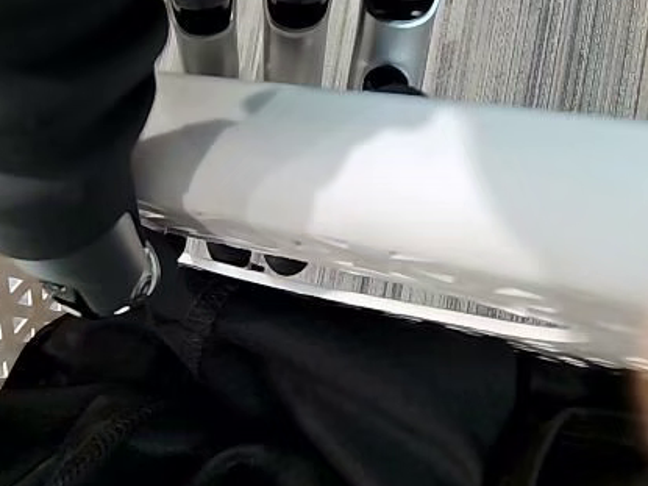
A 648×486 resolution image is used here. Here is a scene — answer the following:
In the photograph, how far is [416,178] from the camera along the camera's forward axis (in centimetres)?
8.1

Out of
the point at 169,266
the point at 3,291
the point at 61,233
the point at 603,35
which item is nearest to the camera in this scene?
the point at 61,233

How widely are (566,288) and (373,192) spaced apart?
0.031 m

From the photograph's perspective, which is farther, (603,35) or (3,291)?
(603,35)

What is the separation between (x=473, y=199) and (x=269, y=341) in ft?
0.290

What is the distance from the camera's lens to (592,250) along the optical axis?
0.077m

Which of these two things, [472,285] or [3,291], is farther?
[3,291]

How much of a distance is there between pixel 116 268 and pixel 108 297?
0.41 inches

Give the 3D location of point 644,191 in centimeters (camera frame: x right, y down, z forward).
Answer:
(4.3, -0.7, 7.6)

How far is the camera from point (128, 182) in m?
0.073

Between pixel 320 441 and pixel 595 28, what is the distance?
0.648 metres

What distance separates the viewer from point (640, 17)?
613mm

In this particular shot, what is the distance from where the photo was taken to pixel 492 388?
5.98 inches

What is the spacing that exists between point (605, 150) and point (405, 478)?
10.0cm

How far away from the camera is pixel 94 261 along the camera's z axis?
7.8cm

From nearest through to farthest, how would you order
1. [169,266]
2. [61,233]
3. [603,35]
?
[61,233], [169,266], [603,35]

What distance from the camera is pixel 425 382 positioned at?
146 millimetres

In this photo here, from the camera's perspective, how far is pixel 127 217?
0.258ft

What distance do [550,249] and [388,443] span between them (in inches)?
3.27

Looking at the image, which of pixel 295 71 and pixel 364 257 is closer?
pixel 364 257

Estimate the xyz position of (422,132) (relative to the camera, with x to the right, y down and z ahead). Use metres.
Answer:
(0.015, -0.018, 0.083)

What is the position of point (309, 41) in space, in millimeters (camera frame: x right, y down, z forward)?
(-4, -54, 133)

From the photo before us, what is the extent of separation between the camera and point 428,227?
0.082 m
